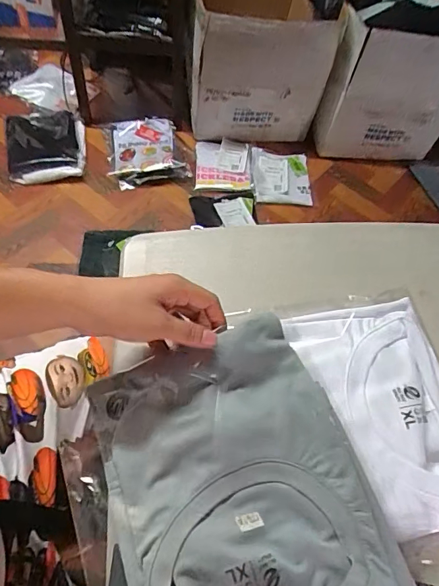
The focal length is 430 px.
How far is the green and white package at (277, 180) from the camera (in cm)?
146.7
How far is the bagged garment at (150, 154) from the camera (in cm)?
145.2
